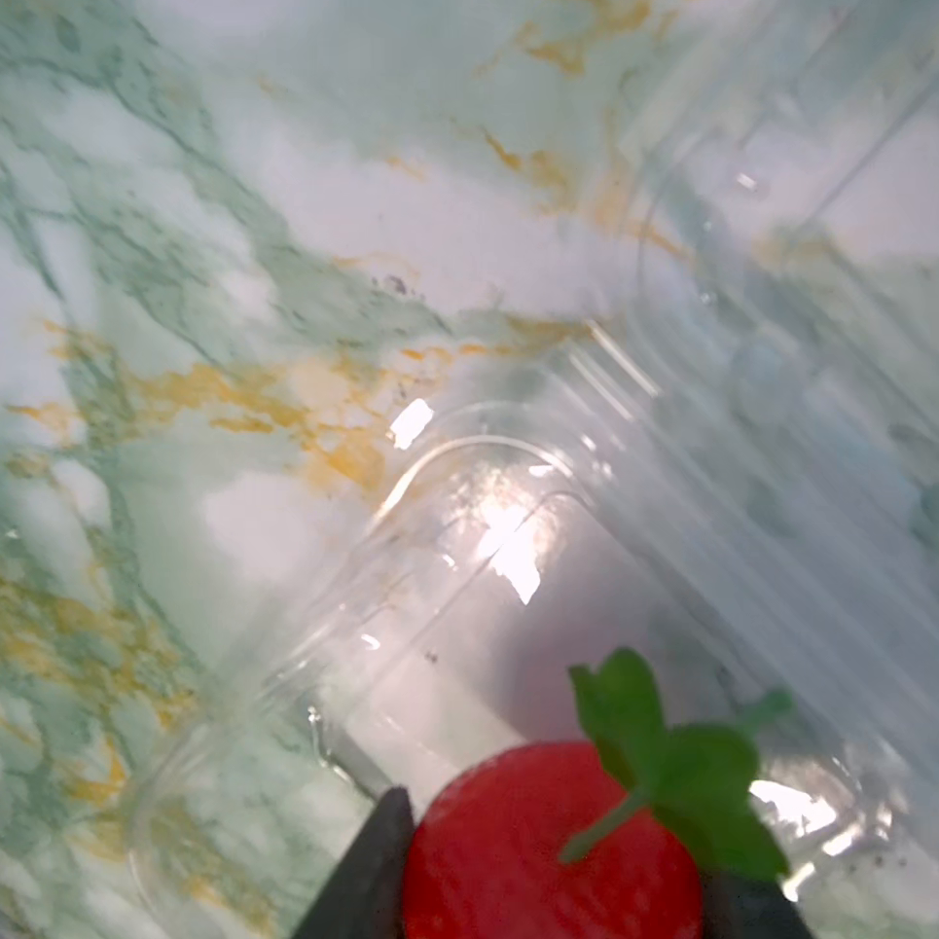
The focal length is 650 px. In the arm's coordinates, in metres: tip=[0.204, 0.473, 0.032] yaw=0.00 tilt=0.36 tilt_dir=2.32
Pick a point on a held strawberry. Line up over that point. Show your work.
Held strawberry: pixel (550, 901)
Going straight down, the gripper lands at: (534, 825)
Offset right in the picture ≈ 0.007 m
Offset up in the picture ≈ 0.008 m (measured in the arm's xy plane; from this camera angle, the point appears below the landing spot)
Picture right, in the arm's axes = (cos(yaw), sin(yaw)) = (cos(0.00), sin(0.00)) = (1.000, 0.000)
Picture up, in the arm's axes = (-sin(yaw), cos(yaw)) = (0.000, 1.000)
Move = offset right × picture right + offset up × picture up = 0.007 × (1.000, 0.000) + 0.008 × (0.000, 1.000) = (0.007, 0.008) m
Target = tip + move = (0.204, 0.473) + (0.007, 0.008) = (0.211, 0.481) m
Distance to move = √(0.007² + 0.008²) = 0.011 m
Already lined up (within 0.02 m)? 0.011 < 0.02, so yes
